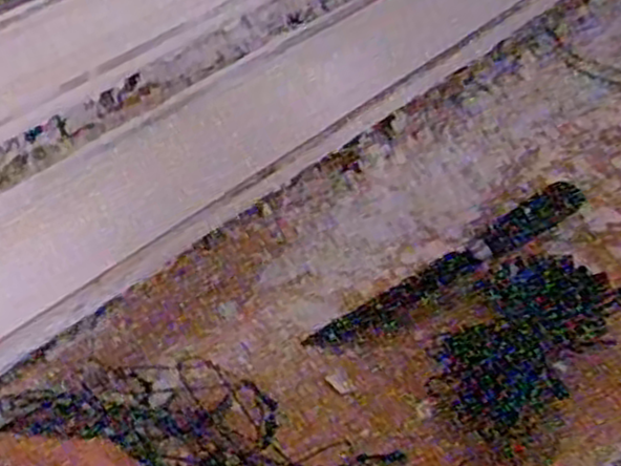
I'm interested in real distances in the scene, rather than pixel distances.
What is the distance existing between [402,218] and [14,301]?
1.037 feet

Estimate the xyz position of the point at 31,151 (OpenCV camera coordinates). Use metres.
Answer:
(-0.227, -0.066, 0.649)

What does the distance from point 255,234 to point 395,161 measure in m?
0.14

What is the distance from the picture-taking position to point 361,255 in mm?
622

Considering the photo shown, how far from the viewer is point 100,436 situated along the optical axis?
18.81 inches

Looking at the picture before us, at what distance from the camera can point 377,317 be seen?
0.57 meters

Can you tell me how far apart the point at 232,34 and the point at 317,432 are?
16.67 inches

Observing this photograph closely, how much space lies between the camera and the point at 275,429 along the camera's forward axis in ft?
1.64

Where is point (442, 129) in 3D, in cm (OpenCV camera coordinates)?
(11.2, -8.8, 71.6)

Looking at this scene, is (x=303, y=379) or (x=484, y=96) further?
(x=484, y=96)

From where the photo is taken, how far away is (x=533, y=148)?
72.1 centimetres

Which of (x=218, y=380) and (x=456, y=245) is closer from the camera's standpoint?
(x=218, y=380)

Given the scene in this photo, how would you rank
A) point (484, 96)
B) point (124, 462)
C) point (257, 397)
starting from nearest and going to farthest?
point (124, 462) → point (257, 397) → point (484, 96)

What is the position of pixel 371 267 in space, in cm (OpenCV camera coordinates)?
(4.5, 2.6, 61.0)

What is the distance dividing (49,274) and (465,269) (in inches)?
12.70

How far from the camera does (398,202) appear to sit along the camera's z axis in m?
0.66

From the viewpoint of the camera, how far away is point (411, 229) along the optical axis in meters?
0.65

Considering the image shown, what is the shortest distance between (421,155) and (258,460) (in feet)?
1.05

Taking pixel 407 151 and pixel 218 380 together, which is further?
pixel 407 151

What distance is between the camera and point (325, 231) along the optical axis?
24.99 inches

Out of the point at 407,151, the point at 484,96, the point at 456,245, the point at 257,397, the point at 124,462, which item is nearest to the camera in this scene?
the point at 124,462

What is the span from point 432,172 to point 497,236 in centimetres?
9.0

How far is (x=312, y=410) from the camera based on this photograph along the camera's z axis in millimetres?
516
